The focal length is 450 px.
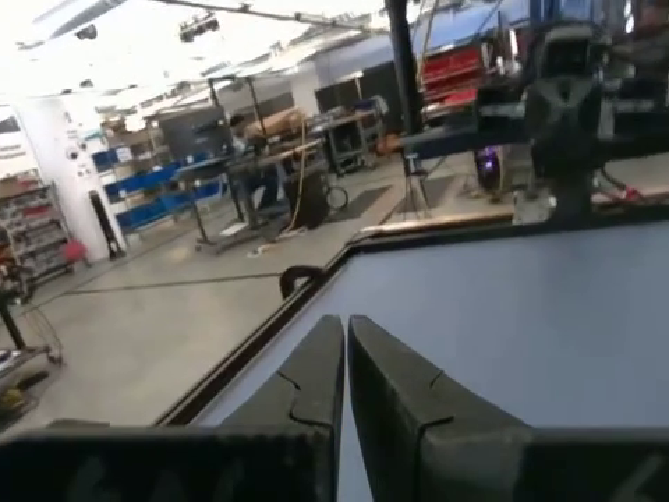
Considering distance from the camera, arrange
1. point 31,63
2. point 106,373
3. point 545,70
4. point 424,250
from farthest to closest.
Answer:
point 31,63, point 106,373, point 424,250, point 545,70

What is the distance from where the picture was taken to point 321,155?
5.74m

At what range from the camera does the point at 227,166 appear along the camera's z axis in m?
4.80

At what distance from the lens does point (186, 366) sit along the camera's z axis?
256.5 cm

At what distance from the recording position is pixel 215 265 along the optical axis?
4450mm

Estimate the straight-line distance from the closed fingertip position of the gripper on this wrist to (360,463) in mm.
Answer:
275

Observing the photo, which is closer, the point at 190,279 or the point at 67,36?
the point at 190,279

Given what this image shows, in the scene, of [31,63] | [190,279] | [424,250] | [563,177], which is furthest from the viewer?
[31,63]

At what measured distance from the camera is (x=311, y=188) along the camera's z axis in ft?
16.57

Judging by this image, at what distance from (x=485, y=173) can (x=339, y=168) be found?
2.55m

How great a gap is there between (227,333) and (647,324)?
264.8 centimetres

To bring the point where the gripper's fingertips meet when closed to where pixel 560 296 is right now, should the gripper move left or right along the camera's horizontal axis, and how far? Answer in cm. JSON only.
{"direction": "right", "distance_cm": 24.7}

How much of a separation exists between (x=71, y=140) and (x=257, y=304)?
153.48 inches

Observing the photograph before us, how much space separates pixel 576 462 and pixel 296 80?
605.5 centimetres

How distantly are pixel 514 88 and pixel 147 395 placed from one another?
2.38 m

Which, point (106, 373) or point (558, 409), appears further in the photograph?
point (106, 373)

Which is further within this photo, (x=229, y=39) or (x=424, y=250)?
(x=229, y=39)

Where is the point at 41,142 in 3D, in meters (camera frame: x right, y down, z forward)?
(-3.553, -1.307, 5.192)

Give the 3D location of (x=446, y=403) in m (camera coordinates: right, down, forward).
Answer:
(0.016, 0.022, 0.064)

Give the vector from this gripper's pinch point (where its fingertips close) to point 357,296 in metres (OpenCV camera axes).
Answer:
(0.029, 0.046, 0.550)

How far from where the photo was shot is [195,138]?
14.957 feet

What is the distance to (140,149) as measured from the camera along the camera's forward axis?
18.618 ft

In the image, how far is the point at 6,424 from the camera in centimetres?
243.8

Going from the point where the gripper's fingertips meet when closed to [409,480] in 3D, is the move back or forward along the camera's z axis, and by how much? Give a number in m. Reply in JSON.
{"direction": "back", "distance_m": 0.048}

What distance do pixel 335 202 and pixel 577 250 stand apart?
15.898 ft

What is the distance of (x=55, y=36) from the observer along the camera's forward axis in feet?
15.59

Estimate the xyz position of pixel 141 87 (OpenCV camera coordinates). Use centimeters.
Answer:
(-242.0, -204.7, 547.5)
